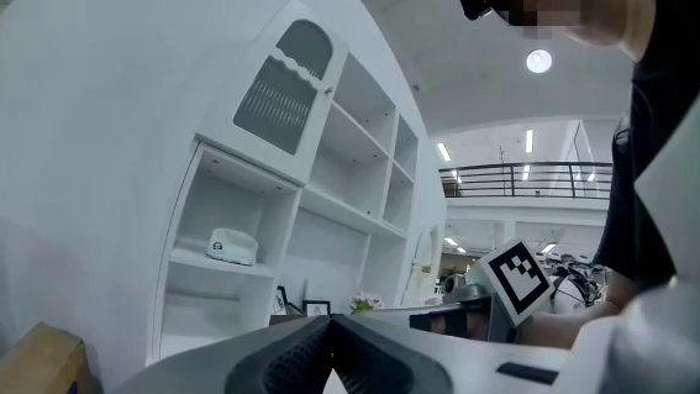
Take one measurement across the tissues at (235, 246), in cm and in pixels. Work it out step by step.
Actual size ≈ 11.9 cm
Endpoints: (209, 240), (256, 252)
Size in the image = √((256 − 209)² + (252 − 240)²) = 49 px
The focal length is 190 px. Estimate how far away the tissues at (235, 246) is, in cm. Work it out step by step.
Depth = focal length × actual size ÷ size in the image = 190 × 11.9 ÷ 49 = 46.1 cm
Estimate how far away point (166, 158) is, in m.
0.299
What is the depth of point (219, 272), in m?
0.583
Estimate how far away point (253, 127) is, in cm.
40.5
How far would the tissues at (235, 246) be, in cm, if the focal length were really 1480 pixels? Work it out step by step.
Depth = focal length × actual size ÷ size in the image = 1480 × 11.9 ÷ 49 = 359.4 cm
